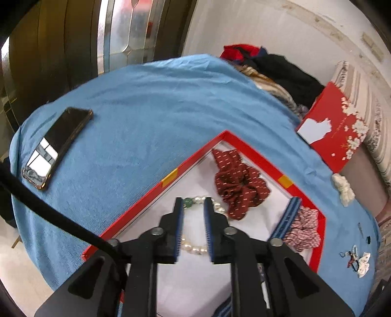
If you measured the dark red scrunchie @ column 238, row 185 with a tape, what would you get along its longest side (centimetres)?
9.4 cm.
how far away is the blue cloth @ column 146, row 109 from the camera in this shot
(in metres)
0.257 m.
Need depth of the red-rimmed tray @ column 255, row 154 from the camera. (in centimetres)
23.6 cm.
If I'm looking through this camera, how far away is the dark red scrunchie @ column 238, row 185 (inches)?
7.0 in.
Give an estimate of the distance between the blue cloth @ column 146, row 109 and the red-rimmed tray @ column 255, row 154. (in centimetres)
20.8 cm.
